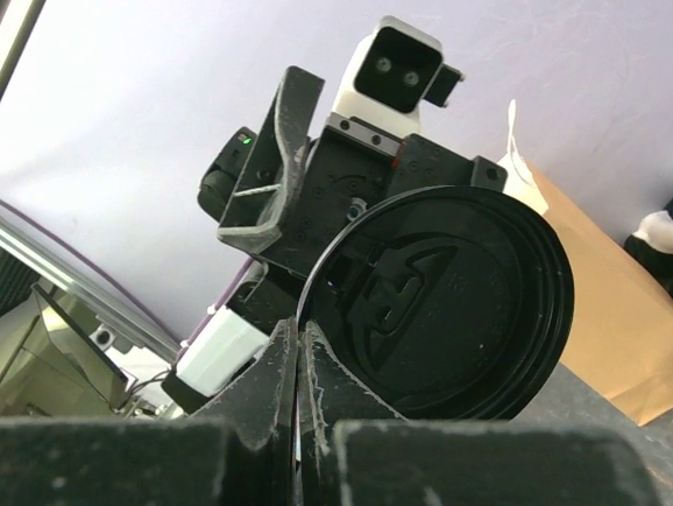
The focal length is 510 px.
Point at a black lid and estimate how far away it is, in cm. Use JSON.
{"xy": [438, 299], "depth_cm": 15.4}
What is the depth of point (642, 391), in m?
0.54
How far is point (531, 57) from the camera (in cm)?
70.1
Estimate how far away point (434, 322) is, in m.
0.16
